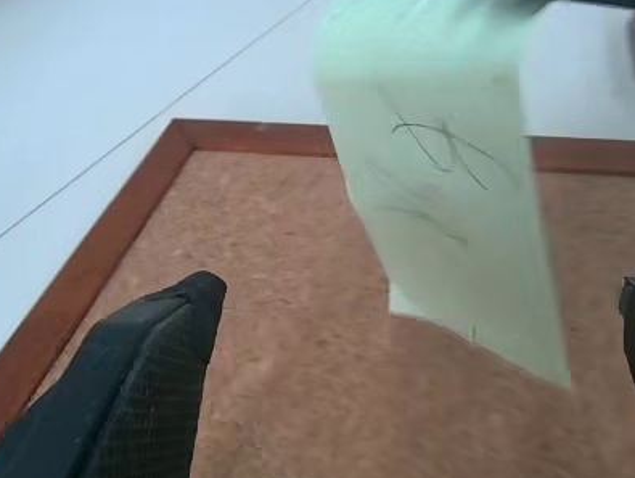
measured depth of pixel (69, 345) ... 19.4 centimeters
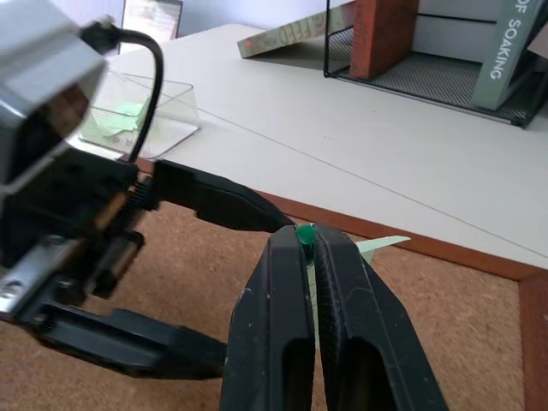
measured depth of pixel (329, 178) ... 34.4 centimeters
